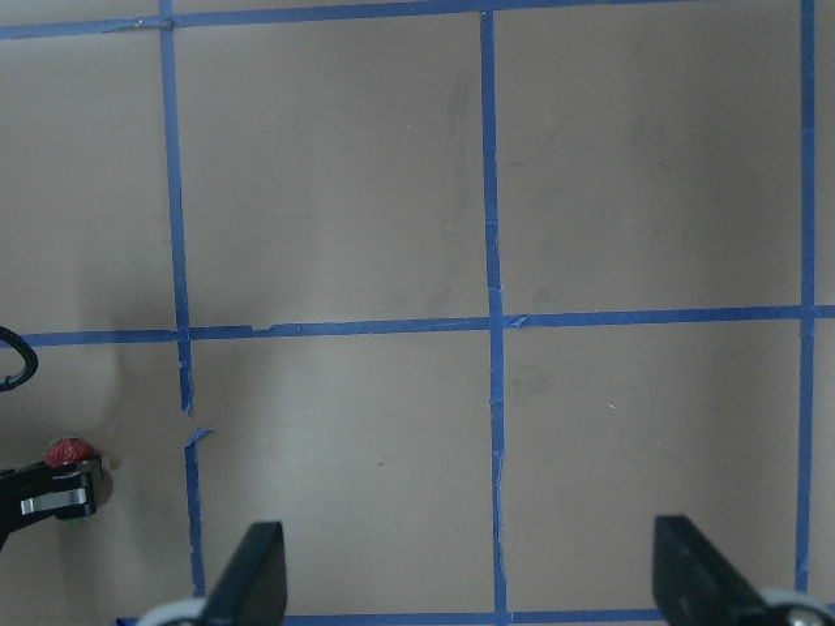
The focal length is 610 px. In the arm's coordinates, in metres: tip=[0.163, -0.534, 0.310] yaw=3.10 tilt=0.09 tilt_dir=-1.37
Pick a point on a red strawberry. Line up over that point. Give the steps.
Red strawberry: pixel (68, 450)
Spot straight below the gripper: (449, 384)
Gap right in the image ~ -0.291 m
Gap up in the image ~ -0.042 m
Image right, in the arm's axes = (cos(yaw), sin(yaw)) = (cos(3.10), sin(3.10)) = (-0.999, 0.042)
Image up, in the arm's axes = (-sin(yaw), cos(yaw)) = (-0.042, -0.999)
Move = gap right * image right + gap up * image up = -0.291 * (-0.999, 0.042) + (-0.042) * (-0.042, -0.999) = (0.292, 0.030) m
Goal = tip + move = (0.163, -0.534) + (0.292, 0.030) = (0.455, -0.504) m
Length of the move = sqrt(0.292**2 + 0.030**2) = 0.294 m
Lined up to begin with (within 0.02 m)? 0.294 >= 0.02, so no
